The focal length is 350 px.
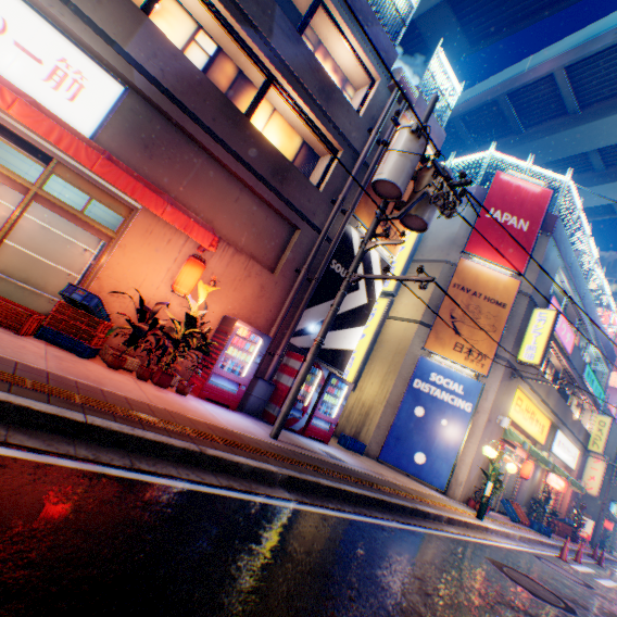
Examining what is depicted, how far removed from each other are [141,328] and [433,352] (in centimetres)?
1092

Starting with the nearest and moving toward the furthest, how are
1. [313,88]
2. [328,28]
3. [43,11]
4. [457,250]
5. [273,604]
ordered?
[273,604]
[43,11]
[313,88]
[328,28]
[457,250]

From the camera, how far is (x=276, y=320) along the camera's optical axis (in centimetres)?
993

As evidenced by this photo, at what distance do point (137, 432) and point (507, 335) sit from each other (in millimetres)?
14178

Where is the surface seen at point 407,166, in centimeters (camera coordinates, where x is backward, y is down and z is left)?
(-789, -321, -227)

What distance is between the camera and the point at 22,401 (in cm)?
340

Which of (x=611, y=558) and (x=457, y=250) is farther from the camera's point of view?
(x=611, y=558)

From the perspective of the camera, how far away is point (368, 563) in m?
3.93

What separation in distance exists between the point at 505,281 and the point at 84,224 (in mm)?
14637

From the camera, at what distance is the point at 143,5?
8462mm

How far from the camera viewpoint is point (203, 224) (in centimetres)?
841

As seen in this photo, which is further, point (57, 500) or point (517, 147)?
point (517, 147)

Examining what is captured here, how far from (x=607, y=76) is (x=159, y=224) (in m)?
26.5

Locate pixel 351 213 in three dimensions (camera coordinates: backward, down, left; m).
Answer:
(-11.04, -3.00, -1.38)

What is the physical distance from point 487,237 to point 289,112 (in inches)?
383

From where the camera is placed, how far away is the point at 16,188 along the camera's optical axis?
6822 millimetres

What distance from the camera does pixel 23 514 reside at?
2.25 meters

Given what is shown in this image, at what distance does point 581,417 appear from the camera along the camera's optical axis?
23.1m

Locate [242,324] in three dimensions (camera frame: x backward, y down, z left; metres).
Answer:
(-8.63, 0.40, 1.60)

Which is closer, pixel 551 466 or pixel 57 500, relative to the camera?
pixel 57 500

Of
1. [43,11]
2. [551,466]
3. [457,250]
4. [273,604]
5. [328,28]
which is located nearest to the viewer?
[273,604]

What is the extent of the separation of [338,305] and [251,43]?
23.0ft

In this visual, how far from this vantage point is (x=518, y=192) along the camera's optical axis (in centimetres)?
1529
